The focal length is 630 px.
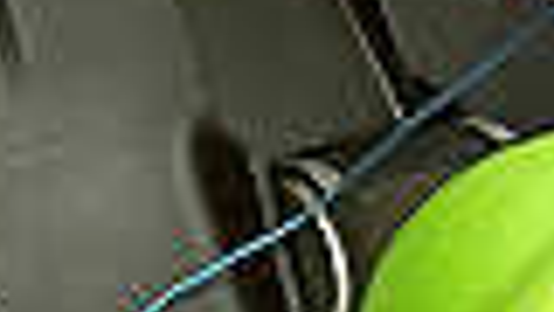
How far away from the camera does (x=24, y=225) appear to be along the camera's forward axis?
401 millimetres

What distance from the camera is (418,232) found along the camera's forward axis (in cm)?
13.8

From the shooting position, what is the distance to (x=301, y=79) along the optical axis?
55.7cm

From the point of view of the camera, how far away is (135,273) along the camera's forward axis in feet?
1.366

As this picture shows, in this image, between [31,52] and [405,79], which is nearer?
[31,52]

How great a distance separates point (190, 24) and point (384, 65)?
18.4 centimetres

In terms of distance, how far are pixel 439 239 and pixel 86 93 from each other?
14.24 inches

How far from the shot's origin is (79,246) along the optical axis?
16.11 inches

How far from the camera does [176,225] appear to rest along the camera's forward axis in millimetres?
436

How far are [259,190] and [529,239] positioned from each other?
1.015 ft

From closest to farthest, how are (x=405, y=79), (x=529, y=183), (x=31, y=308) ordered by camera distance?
(x=529, y=183)
(x=31, y=308)
(x=405, y=79)

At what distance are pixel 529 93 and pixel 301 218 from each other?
0.359 metres

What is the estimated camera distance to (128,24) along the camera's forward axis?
1.547ft

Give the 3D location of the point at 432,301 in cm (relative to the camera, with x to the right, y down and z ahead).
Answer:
(3.0, 2.8, 12.0)

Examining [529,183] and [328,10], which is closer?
[529,183]

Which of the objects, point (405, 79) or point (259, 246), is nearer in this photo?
point (259, 246)

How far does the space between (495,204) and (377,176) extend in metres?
0.271

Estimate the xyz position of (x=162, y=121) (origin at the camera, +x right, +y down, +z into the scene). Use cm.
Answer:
(-8.4, -2.5, 45.7)

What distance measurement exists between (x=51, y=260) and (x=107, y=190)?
0.059m

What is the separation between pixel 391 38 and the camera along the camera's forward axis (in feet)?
1.899

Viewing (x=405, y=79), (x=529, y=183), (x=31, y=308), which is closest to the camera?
(x=529, y=183)

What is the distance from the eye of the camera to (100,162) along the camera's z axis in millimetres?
431

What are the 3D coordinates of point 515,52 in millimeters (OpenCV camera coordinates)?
(237, -103, 637)
